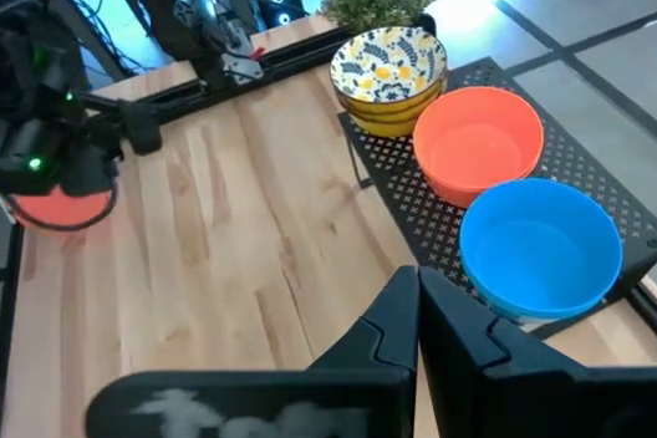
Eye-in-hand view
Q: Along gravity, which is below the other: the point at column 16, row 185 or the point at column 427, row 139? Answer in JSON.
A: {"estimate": "point at column 427, row 139"}
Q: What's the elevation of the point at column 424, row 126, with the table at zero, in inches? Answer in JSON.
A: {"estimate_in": 7.3}
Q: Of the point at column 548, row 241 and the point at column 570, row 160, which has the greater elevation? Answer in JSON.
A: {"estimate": "point at column 548, row 241"}
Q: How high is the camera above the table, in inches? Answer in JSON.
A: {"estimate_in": 18.6}
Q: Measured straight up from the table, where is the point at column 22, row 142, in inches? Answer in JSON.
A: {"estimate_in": 9.3}
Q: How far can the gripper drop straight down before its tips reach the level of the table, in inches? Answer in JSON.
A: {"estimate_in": 14.6}
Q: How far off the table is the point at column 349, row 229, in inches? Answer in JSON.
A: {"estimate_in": 0.0}
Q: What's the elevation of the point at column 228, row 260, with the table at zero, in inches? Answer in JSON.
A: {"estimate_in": 0.0}
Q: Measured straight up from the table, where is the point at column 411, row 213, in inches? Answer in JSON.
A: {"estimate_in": 5.3}
